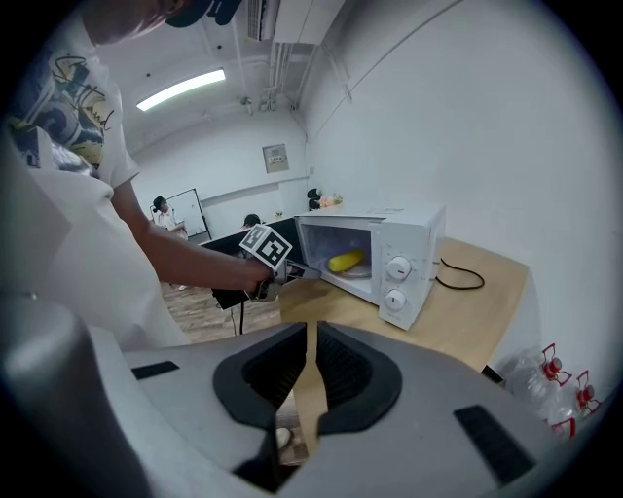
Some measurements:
Input: Is the spot at x=320, y=314 at less than 8 in from the camera?
Output: nope
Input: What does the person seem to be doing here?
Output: Someone seems to be using a hand-held gripper to put food into a microwave or take it out.
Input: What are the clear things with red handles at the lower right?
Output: Large plastic bottles
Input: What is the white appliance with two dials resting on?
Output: A wooden tabletop
